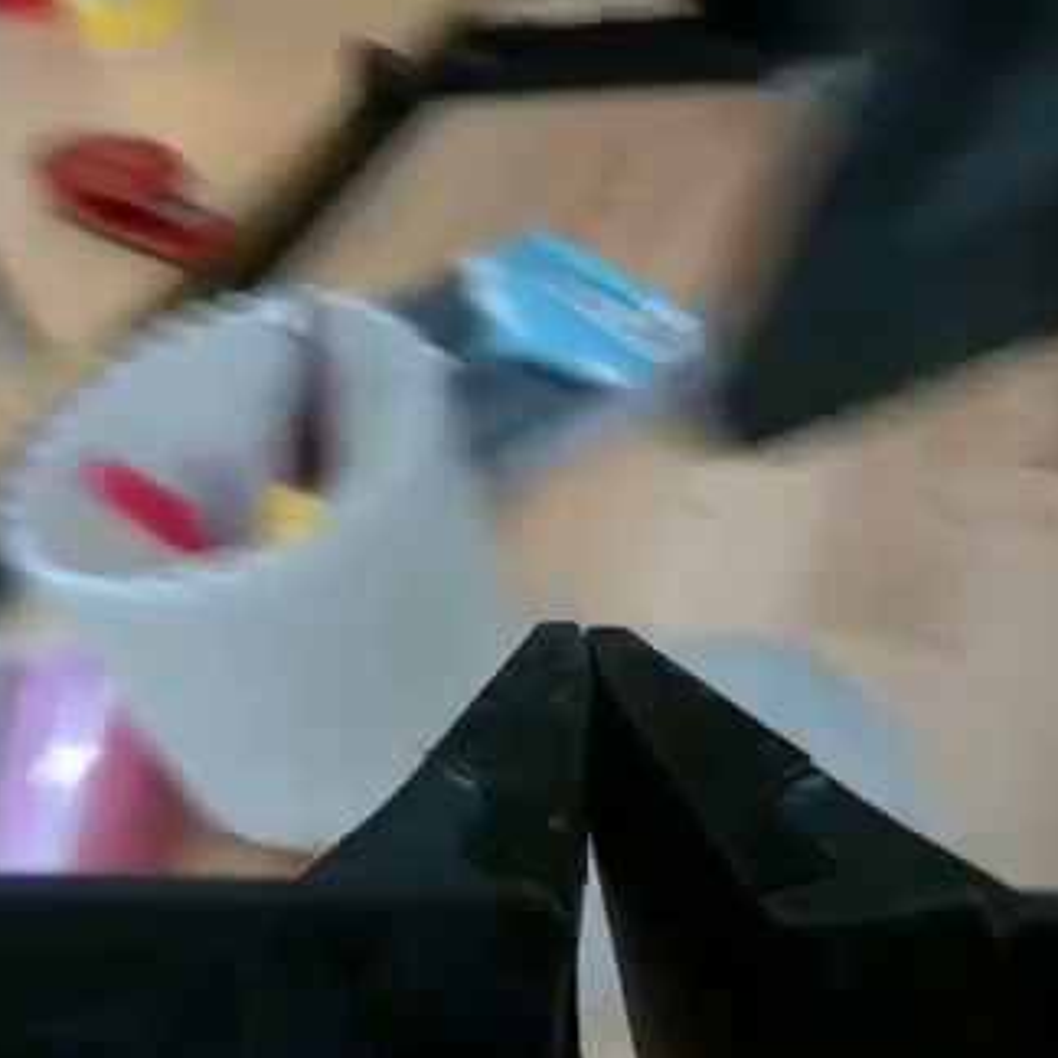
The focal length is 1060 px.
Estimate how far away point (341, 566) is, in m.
0.237
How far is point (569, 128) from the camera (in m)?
0.621
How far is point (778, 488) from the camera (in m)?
0.372
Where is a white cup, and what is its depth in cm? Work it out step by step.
Pixel: (302, 654)
Endpoints: (119, 685), (456, 417)
Apparent span = √((456 − 119)² + (685 − 417)²) = 431 px
True span ≈ 10.5 cm
Depth = focal length × true span ÷ apparent span = 1060 × 10.5 ÷ 431 = 25.8 cm
